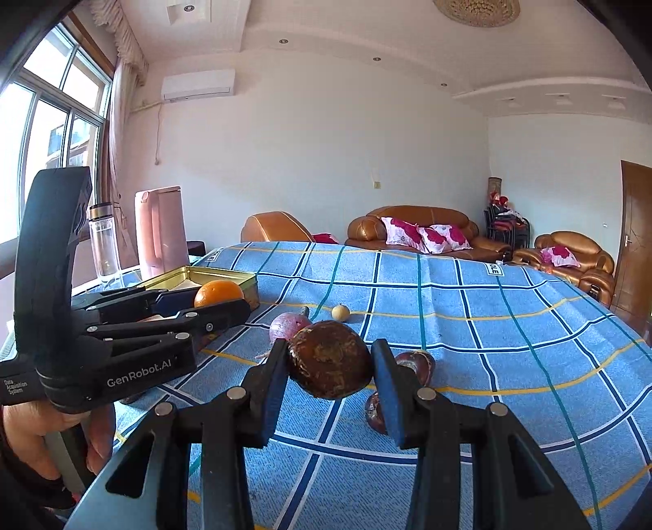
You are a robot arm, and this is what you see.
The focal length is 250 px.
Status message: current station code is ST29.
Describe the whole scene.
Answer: A hand-held gripper reaches over a table covered with a blue patterned cloth, where several dark round fruits, a purple bulb and an orange item sit. A clear bottle and a pink container stand near the window on the left. Behind the table is a living room with brown leather seats, pink and white cushions, and an air conditioner on the wall.
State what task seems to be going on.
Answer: A hand-held gripper seems to be picking up a dark round fruit from a table.
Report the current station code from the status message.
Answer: The current station code is ST29.
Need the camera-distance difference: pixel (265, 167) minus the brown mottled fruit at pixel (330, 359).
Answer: Approx. 2.25 m.
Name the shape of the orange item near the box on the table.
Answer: Round, like a ball
